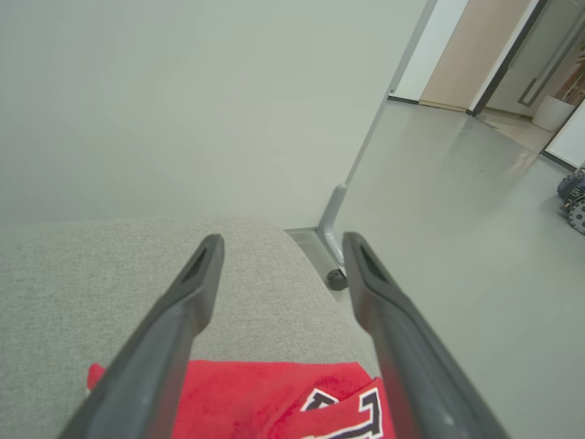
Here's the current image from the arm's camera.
How far into the scene is the point at x=219, y=113, counting from the camera in cm?
59.9
How far into the scene is the point at x=72, y=369, counting from the camera in cm?
20.2
How far into the scene is the point at x=175, y=43, counting from the camera in cm?
48.4
How far into the scene is the point at x=37, y=107, counting from the camera in cm?
45.4
How far into the scene is the point at x=164, y=63, counting from the camera in cm?
49.7
How far into the scene is the point at x=68, y=285, counting from the camera in cm?
24.9
Find out if the point at x=76, y=55 is farther than 31 centimeters from the camera
Reply YES or NO.
YES.
Distance, the point at x=72, y=369 to the point at x=76, y=55 in cm?
46.7
